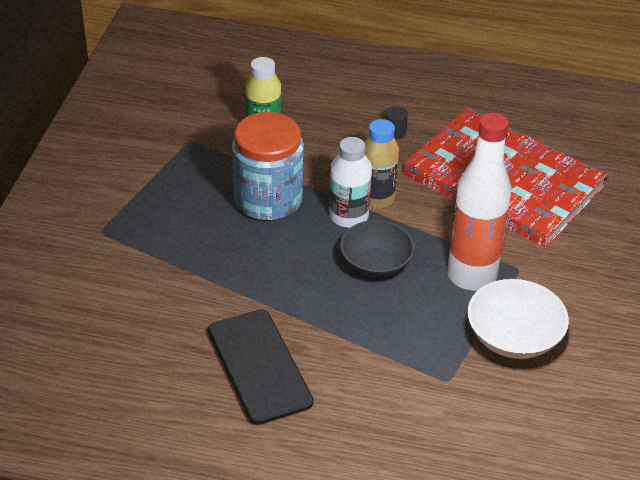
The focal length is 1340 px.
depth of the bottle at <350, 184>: 1.60 m
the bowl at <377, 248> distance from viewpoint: 1.61 m
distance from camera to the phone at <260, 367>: 1.47 m
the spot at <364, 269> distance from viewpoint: 1.55 m
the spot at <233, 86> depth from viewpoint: 1.84 m
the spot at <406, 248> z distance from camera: 1.59 m
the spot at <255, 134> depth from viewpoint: 1.60 m
